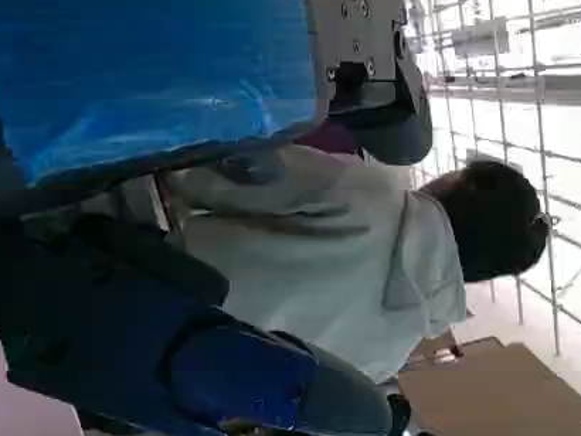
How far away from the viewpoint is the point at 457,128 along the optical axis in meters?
5.281

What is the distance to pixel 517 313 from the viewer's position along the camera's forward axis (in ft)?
15.577

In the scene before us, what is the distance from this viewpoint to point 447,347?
13.869 feet

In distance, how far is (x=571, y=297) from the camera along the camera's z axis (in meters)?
4.157

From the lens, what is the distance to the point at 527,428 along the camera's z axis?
3217 mm

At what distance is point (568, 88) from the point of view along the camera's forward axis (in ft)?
12.082

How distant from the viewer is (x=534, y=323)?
4.590m
